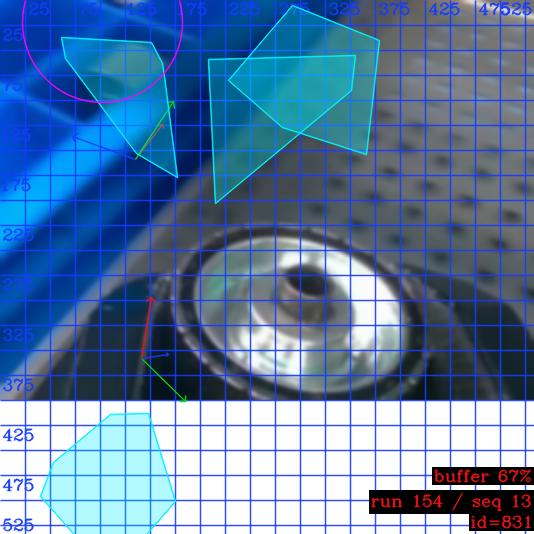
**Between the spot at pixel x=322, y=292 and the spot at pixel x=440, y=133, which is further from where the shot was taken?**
spot at pixel x=440, y=133

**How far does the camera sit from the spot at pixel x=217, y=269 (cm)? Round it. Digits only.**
9

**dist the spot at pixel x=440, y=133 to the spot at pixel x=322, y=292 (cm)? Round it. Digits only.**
20

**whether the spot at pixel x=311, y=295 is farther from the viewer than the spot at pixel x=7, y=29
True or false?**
False

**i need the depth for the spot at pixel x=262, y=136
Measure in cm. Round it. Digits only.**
25

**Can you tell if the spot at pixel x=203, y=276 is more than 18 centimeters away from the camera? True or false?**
False

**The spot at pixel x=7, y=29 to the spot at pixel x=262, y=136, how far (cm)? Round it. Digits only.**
12

